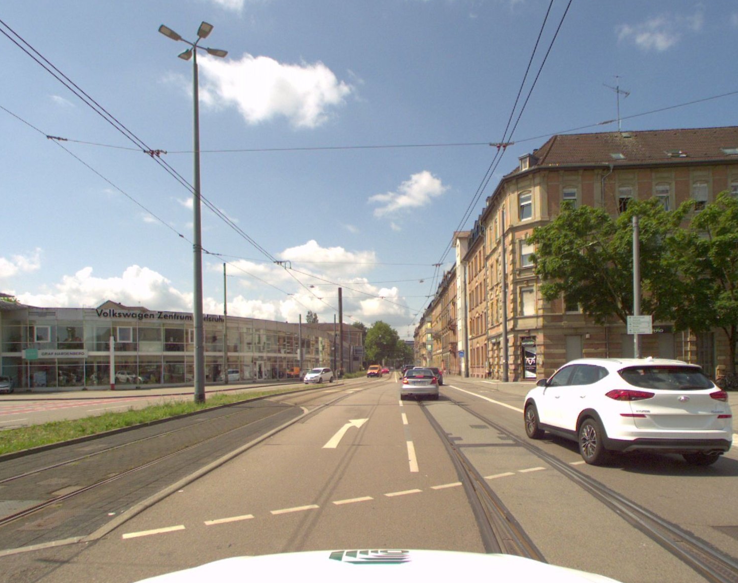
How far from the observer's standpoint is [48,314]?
4251cm

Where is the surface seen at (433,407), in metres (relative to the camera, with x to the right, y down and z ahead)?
(2.43, 4.35, 18.07)

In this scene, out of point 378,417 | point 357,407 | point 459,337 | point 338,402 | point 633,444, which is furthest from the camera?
point 459,337

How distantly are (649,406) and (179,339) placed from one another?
5286 centimetres

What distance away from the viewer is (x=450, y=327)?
74.5 metres

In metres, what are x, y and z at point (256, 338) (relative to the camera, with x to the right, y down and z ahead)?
(-12.79, 5.47, 55.34)

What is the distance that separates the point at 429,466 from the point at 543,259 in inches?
1017

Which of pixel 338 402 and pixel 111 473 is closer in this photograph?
pixel 111 473

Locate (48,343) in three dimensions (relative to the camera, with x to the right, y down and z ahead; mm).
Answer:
(-27981, 4550, 42133)

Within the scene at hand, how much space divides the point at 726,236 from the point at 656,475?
80.7 ft

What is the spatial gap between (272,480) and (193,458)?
2.42 m

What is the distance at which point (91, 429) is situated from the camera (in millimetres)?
11851

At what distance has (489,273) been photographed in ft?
154

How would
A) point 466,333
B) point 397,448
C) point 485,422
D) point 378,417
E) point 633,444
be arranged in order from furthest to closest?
point 466,333, point 378,417, point 485,422, point 397,448, point 633,444

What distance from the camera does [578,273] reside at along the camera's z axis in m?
26.6

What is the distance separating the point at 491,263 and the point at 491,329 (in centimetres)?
606

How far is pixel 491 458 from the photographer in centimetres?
788

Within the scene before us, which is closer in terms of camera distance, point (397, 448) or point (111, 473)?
point (111, 473)

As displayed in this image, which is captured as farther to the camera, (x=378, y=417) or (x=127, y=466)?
(x=378, y=417)

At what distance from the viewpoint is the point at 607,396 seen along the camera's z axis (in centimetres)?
703

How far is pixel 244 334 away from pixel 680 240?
46132 millimetres

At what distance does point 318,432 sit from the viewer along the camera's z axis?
11.4 meters

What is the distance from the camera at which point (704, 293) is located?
102 ft
